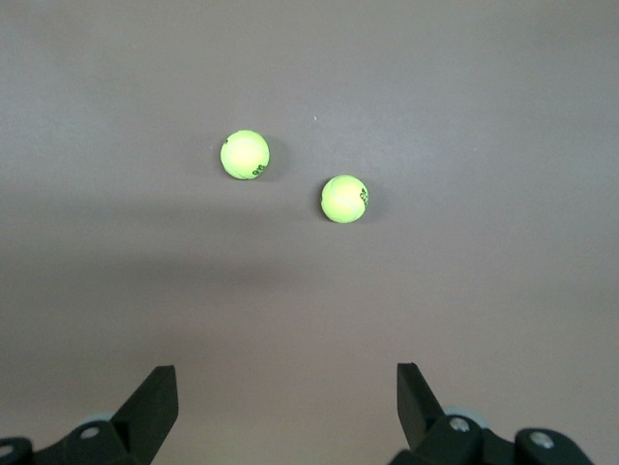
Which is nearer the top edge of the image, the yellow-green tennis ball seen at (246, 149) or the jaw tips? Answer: The yellow-green tennis ball seen at (246, 149) is nearer the top of the image than the jaw tips.
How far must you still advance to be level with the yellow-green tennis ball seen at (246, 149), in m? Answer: The yellow-green tennis ball seen at (246, 149) is 0.355 meters ahead.
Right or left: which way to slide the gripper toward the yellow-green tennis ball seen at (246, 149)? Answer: Left, that's it.
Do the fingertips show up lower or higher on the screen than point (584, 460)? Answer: In the 2D image, the fingertips appear higher than point (584, 460).
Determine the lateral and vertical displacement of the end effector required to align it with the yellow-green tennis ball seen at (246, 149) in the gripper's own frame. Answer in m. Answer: To center the yellow-green tennis ball seen at (246, 149) on the tool axis, the gripper moves 0.074 meters to the left and 0.132 meters up.
